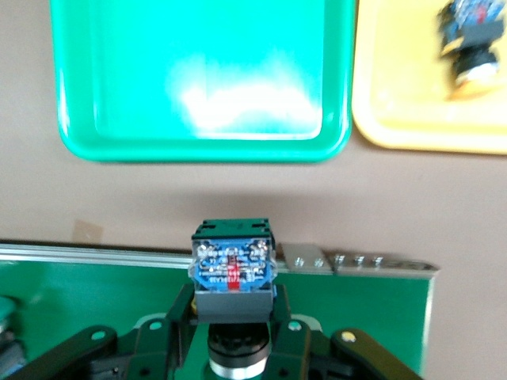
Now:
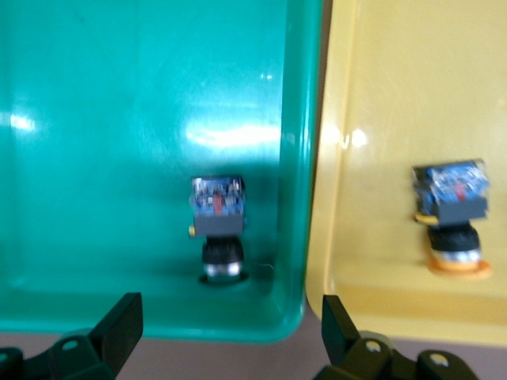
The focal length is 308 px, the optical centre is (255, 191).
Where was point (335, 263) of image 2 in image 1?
[373, 100]
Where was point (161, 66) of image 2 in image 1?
out of view
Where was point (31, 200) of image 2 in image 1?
[117, 58]
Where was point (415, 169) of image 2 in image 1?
[439, 12]
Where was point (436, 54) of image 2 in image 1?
out of view
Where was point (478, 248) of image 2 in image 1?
[496, 65]
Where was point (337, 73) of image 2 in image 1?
out of view
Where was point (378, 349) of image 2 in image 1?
on the gripper
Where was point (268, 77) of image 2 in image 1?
out of view
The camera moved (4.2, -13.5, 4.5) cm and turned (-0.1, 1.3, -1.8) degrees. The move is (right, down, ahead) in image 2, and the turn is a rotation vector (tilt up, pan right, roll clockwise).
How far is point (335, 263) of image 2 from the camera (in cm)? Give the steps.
In image 1: (373, 100)
Lens distortion: small
Corrected for the turn = (373, 100) rotated by (0.1, -1.3, 1.8) degrees = (368, 104)
Parallax in y = 104 − 263 = -159 px
Pixels from centre = 104 − 191 = -87 px
Depth = (focal length × move down − pixels from centre × move ahead) / parallax = (308 × (-13.5) − (-87) × 4.5) / (-159) = (-4158 − (-391.5)) / (-159) = -3766.5 / (-159) = 23.7 cm
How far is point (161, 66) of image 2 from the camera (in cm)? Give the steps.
In image 1: out of view, so can't triangulate
Estimated depth ≈ 21.9 cm
